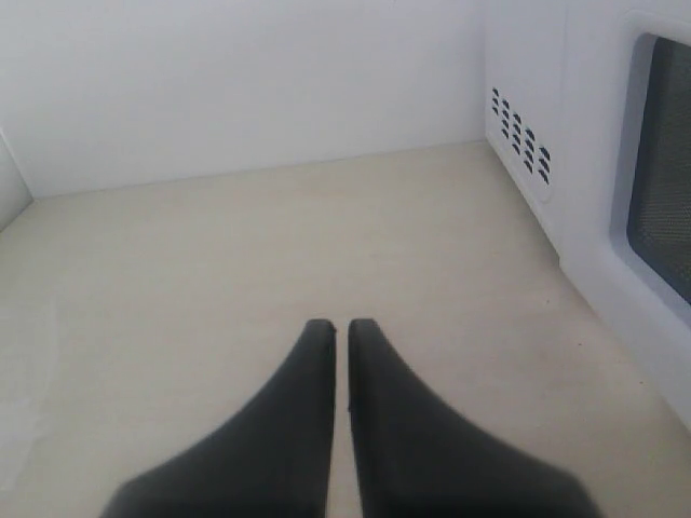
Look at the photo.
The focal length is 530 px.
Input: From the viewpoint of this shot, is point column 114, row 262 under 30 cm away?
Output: Nope
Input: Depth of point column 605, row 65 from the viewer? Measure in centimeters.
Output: Its depth is about 30 cm.
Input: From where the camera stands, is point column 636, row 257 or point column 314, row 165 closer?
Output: Pretty sure it's point column 636, row 257.
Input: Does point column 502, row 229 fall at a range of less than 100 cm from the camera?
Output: Yep
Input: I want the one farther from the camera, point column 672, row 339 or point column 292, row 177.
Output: I think point column 292, row 177.
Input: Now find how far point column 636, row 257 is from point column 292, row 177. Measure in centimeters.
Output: Just about 40 cm.
